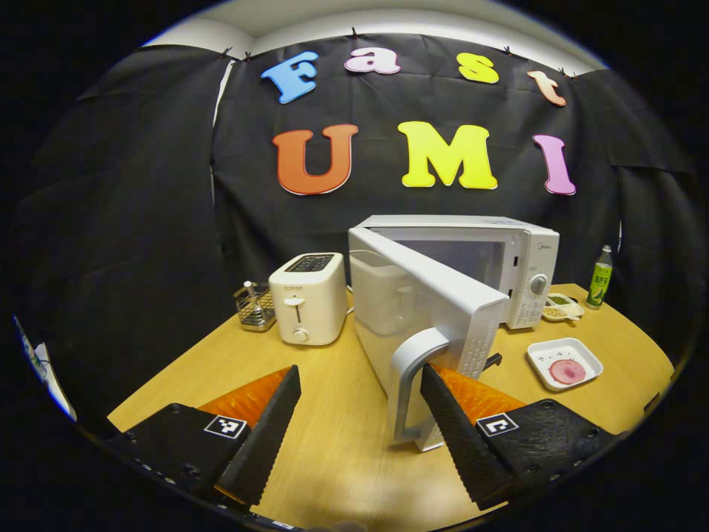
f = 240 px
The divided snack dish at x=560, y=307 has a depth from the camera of 18 inches.
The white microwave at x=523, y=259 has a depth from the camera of 14 inches.
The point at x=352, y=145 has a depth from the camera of 28 inches.
